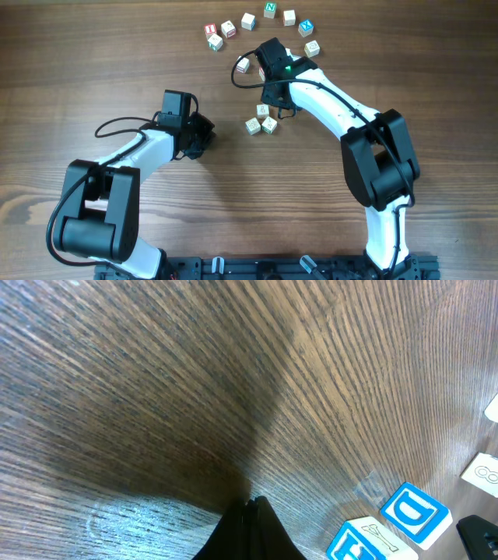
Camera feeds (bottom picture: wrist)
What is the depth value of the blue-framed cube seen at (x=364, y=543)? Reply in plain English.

Somewhere near 5.8 inches.

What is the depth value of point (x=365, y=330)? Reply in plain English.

Somewhere near 3.4 inches.

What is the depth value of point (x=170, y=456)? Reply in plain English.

Somewhere near 2.8 inches.

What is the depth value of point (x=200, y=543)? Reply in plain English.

Somewhere near 3.8 inches.

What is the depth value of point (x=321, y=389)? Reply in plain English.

Somewhere near 3.6 inches.

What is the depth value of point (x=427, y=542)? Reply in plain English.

Somewhere near 6.2 inches.

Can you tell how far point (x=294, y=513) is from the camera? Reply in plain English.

Maybe 4.8 inches.

